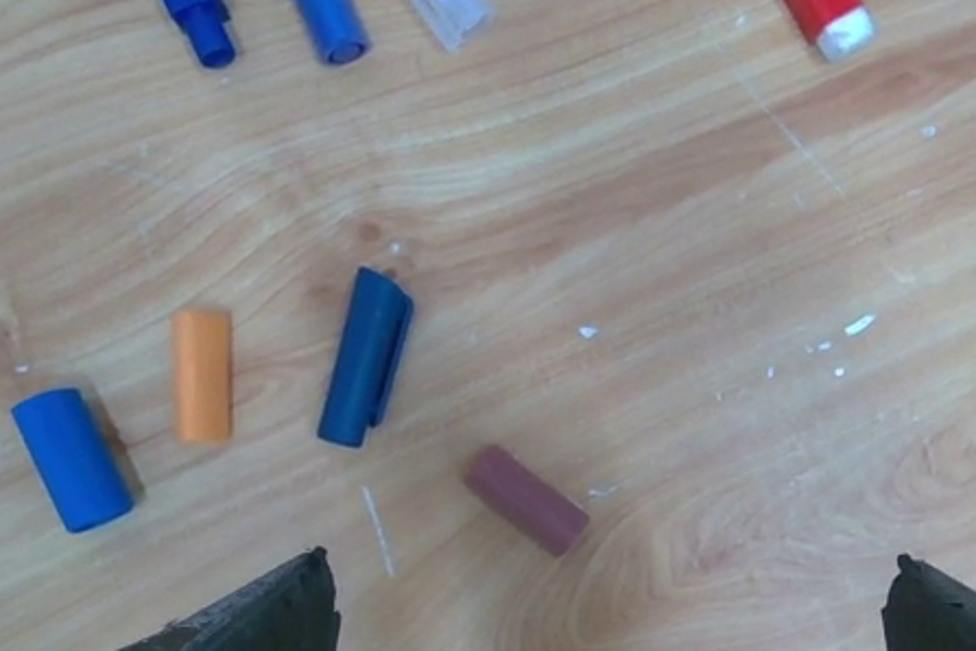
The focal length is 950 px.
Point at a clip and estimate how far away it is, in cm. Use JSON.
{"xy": [363, 359], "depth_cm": 22.0}
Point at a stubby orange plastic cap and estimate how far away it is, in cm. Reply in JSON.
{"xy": [199, 374], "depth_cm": 21.8}
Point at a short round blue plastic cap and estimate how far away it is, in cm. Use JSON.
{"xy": [73, 455], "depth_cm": 21.2}
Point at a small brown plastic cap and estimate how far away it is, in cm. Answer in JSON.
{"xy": [529, 496], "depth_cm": 22.9}
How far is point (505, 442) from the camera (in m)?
0.234
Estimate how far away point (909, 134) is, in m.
0.245
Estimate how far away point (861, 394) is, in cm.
24.4
